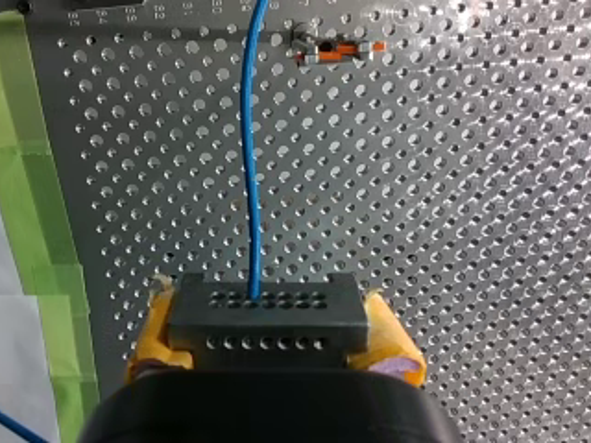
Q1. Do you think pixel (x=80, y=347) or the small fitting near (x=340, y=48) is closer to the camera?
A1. the small fitting near (x=340, y=48)

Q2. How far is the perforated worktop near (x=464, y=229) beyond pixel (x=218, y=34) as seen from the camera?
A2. 7.3cm

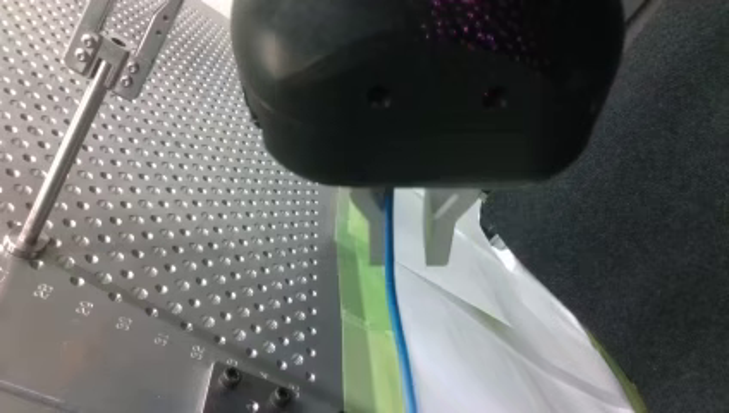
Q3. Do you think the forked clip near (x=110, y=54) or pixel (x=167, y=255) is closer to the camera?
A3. the forked clip near (x=110, y=54)

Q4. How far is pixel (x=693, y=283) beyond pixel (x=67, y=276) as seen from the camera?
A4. 36.9cm

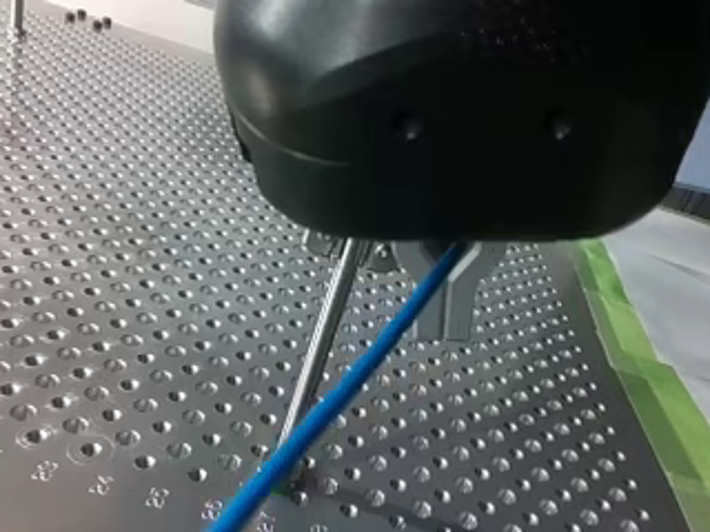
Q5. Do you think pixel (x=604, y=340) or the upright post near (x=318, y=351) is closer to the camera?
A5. the upright post near (x=318, y=351)

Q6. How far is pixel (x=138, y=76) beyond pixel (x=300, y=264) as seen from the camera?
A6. 24.0cm

